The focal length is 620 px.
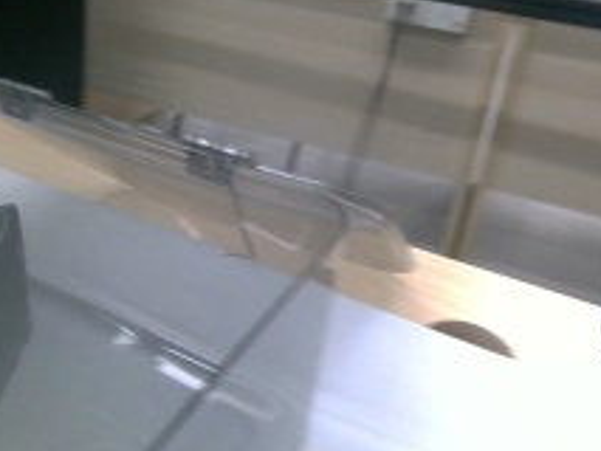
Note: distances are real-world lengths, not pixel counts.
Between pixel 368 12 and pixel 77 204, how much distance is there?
43.17 inches

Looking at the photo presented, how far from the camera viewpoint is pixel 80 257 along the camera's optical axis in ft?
1.06

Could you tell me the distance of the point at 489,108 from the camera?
1351 millimetres

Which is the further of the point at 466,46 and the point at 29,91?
the point at 466,46

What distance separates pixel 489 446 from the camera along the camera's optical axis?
0.828 feet

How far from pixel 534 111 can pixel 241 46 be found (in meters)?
0.69

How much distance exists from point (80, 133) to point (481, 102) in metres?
1.22

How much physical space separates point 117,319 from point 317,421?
0.10 m

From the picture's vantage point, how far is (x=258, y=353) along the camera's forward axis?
0.28m

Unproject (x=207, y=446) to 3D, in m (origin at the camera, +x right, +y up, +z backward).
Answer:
(-0.036, -0.083, -0.236)

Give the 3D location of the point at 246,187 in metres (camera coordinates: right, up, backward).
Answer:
(-0.020, 0.014, -0.228)

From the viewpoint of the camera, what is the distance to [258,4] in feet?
4.65

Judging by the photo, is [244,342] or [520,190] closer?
[244,342]

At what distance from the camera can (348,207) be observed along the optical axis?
0.22 meters

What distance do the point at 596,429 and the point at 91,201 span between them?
0.29 m

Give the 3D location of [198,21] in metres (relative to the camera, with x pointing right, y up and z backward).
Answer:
(-0.256, 0.514, -1.496)

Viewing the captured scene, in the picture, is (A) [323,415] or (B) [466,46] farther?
(B) [466,46]

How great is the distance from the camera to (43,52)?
1297 mm

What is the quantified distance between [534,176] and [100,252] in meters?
1.25

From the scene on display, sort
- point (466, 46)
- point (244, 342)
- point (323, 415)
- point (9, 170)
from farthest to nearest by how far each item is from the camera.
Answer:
point (466, 46)
point (9, 170)
point (244, 342)
point (323, 415)

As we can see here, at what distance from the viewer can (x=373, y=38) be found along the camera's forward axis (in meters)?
1.34

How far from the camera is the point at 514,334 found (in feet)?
1.14

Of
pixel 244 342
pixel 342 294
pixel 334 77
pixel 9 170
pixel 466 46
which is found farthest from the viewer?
pixel 334 77
